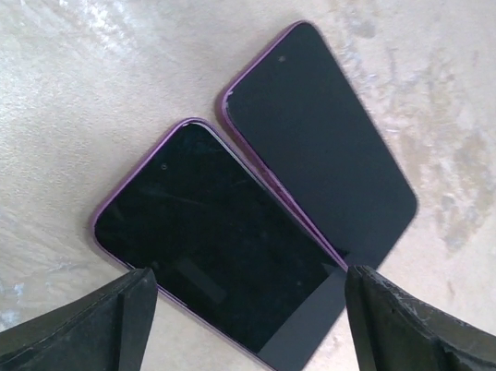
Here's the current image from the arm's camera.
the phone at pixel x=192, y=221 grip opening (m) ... 0.070
